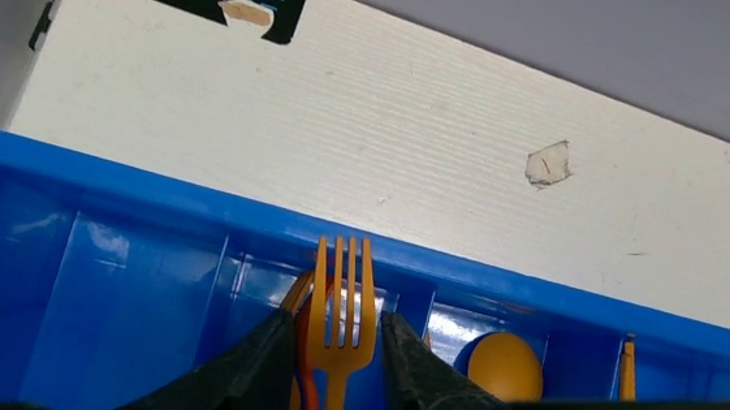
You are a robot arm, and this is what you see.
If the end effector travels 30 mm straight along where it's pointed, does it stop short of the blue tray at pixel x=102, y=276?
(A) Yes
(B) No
A
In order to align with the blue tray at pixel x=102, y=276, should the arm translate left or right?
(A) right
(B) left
B
